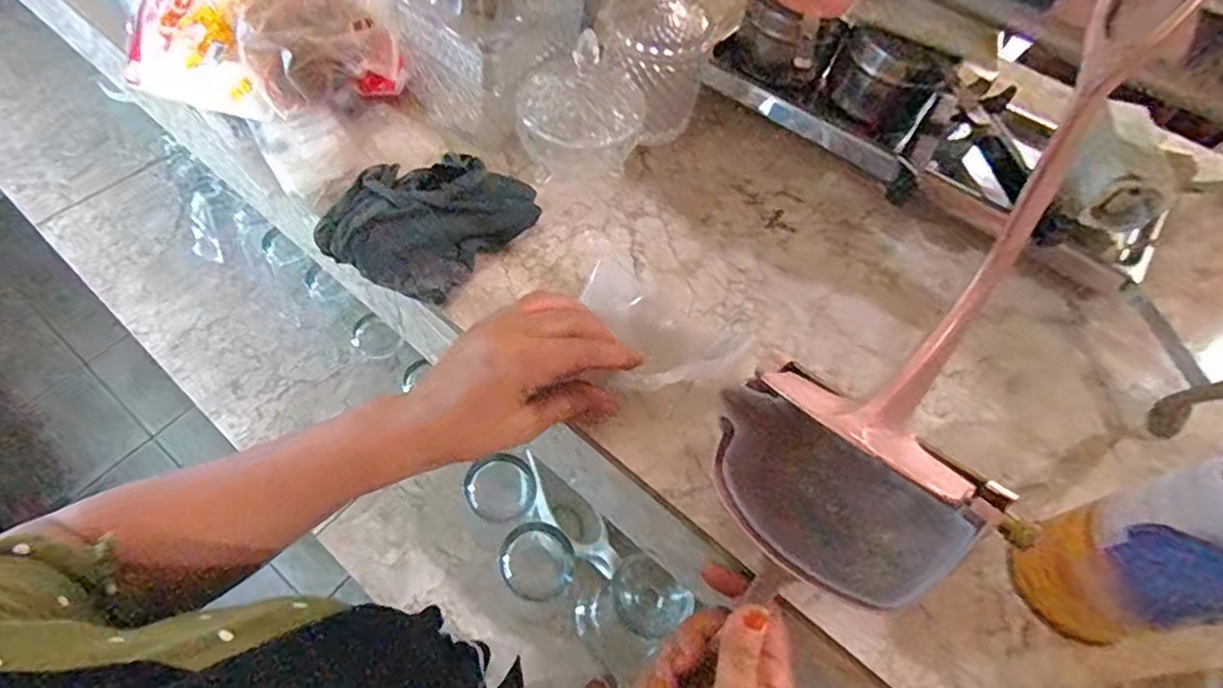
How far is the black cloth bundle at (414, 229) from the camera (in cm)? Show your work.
Edge pixels: (314, 239), (541, 210)
Real span ≈ 16.7 cm
Apparent span = √((541 - 314)² + (239 - 210)²) = 229 px
Focal length ≈ 630 px
Distance = focal length · real span / apparent span = 630 · 16.7 / 229 = 45.9 cm
